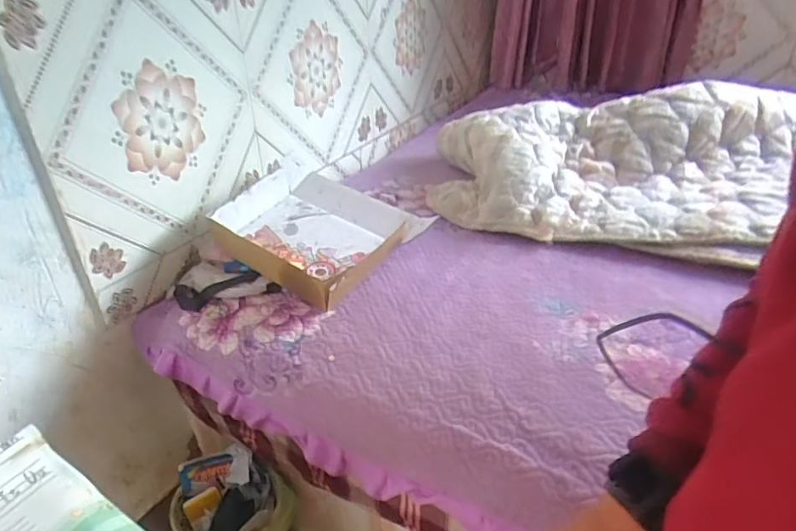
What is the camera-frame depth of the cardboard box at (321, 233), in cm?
113.5
